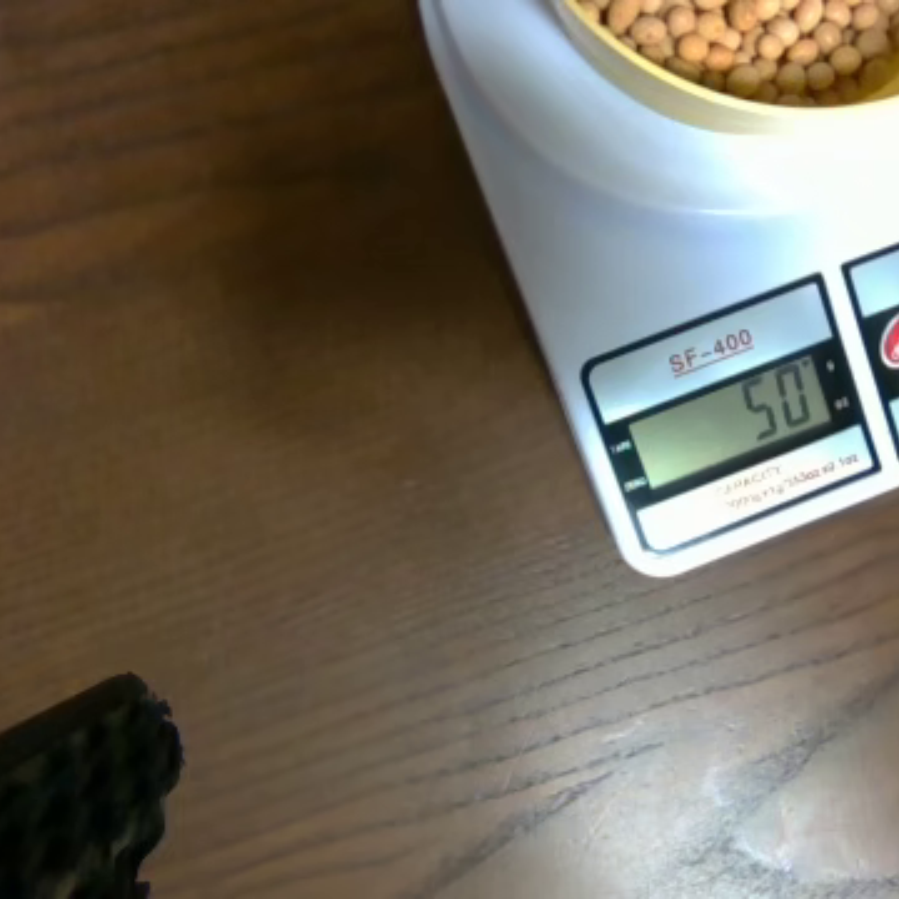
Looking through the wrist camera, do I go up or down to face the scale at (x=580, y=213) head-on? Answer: Up
